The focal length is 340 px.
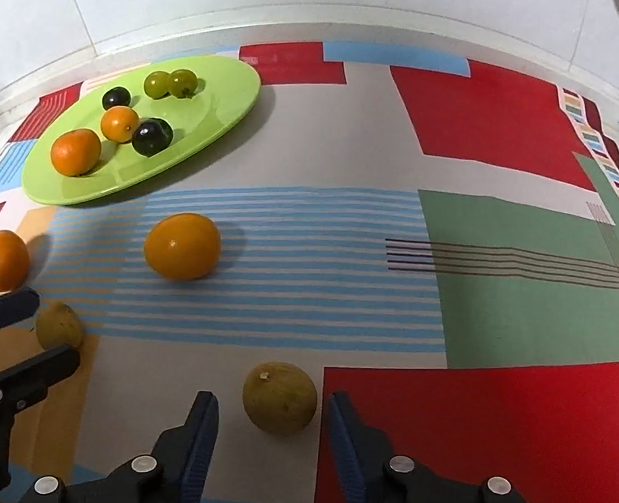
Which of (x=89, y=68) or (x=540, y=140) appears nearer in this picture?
(x=540, y=140)

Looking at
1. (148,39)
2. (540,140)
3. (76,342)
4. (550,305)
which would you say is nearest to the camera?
(76,342)

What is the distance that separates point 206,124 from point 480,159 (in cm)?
19.9

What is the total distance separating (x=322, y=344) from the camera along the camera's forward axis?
0.464 feet

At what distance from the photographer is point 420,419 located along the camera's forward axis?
121 mm

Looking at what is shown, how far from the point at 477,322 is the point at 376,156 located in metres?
0.12

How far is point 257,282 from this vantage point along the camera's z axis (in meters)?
0.16

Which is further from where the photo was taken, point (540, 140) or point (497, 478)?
point (540, 140)

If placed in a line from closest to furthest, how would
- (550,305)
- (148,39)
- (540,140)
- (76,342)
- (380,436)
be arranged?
(380,436) → (76,342) → (550,305) → (540,140) → (148,39)

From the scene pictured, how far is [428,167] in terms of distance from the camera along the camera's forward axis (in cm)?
21.2

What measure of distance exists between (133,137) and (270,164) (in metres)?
0.10

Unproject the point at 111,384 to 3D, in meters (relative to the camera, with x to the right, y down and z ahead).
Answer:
(-0.091, 0.059, 0.128)

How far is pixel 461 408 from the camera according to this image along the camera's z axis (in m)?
0.12

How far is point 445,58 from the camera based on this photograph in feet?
0.99

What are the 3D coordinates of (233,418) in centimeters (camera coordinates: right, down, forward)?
(-3.0, 6.7, 12.2)

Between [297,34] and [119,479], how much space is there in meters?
0.38

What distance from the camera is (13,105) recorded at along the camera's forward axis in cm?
32.6

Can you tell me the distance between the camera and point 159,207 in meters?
0.19

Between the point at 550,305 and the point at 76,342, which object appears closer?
the point at 76,342

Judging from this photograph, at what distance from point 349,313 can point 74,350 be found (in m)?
0.13

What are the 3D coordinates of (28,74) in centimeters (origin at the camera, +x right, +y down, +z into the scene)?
(-37.6, -27.9, 30.6)

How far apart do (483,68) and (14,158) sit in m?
0.52

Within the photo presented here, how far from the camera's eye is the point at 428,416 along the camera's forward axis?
0.400 feet
